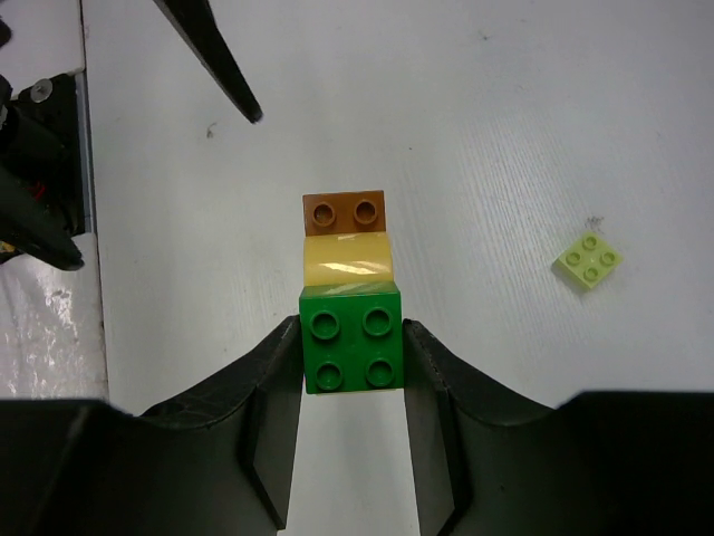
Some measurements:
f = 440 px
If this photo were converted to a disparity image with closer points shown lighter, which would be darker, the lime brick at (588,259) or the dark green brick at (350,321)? the lime brick
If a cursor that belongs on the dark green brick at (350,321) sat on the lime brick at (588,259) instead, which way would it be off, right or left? right
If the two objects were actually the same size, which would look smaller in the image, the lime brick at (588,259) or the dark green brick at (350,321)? the lime brick
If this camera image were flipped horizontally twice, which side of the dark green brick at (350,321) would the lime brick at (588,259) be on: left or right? right
